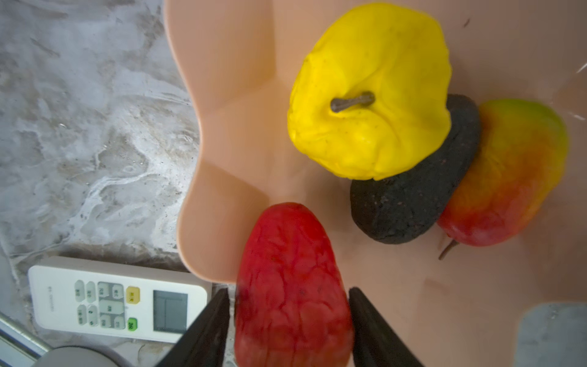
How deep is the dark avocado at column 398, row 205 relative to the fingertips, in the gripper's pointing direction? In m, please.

about 0.029 metres

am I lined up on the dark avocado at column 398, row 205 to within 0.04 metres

nope

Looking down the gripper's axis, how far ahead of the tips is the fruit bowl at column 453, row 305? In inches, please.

about 1.1 inches

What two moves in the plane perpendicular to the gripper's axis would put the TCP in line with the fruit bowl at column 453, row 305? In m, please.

right 0.116 metres / down 0.049 metres

